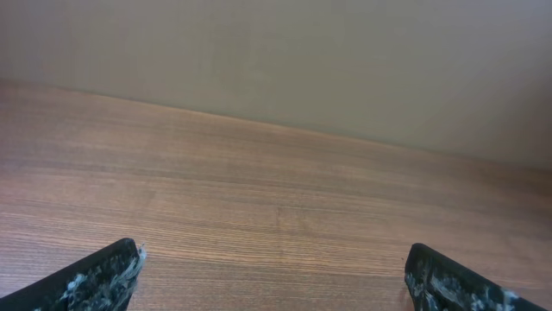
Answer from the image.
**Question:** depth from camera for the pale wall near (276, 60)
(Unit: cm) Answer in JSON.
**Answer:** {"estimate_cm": 57.3}

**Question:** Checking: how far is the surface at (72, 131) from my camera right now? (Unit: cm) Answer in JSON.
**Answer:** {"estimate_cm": 43.4}

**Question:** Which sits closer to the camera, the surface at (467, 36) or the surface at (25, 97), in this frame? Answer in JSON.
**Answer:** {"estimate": "surface at (25, 97)"}

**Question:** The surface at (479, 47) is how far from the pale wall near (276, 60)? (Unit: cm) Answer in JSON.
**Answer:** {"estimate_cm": 43.5}

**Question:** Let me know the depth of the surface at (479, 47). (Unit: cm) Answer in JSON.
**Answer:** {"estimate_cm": 59.1}

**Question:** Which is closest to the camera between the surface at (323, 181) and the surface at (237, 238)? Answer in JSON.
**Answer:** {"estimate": "surface at (237, 238)"}

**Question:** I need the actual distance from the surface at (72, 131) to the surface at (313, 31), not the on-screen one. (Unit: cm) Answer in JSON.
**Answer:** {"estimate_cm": 45.9}

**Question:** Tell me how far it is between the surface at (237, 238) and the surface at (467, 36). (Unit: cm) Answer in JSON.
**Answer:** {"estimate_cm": 61.5}

